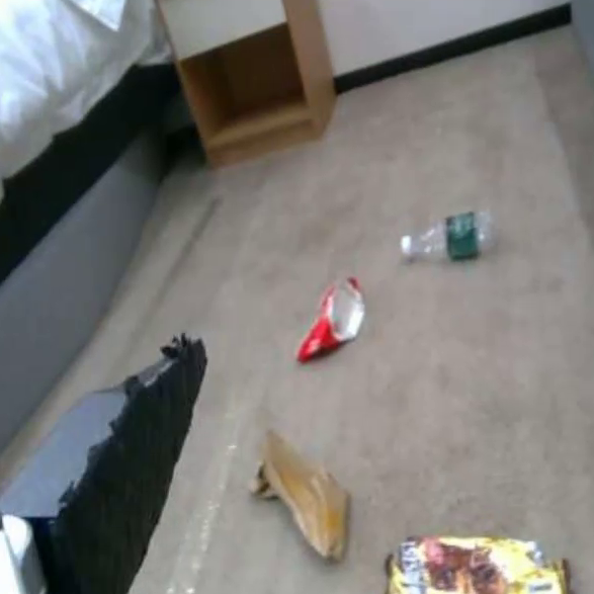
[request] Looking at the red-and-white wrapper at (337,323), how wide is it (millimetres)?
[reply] ~73 millimetres.
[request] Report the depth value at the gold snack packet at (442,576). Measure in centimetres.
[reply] ~55.5 centimetres.
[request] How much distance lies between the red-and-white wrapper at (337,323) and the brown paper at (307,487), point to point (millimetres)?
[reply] ~292 millimetres.
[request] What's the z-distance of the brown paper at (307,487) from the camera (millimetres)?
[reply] ~641 millimetres.
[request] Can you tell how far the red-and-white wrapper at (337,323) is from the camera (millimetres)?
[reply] ~876 millimetres.
